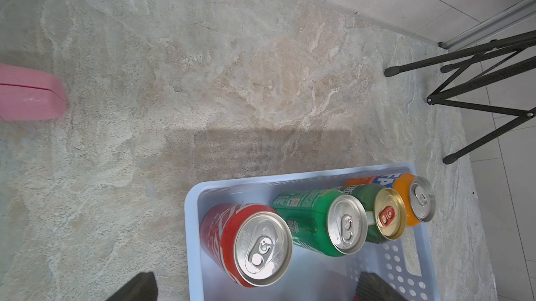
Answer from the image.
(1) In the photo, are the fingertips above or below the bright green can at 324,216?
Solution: Below.
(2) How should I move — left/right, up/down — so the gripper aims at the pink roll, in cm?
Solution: 20.4cm left, 5.3cm up.
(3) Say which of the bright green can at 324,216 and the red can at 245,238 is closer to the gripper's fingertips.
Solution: The red can.
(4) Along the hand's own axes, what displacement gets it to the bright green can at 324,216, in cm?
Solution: 6.3cm right, 5.4cm down, 9.9cm forward.
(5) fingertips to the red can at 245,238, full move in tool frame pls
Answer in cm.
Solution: 0.9cm left, 4.2cm down, 6.3cm forward.
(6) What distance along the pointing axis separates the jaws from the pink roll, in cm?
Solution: Around 11.5cm.
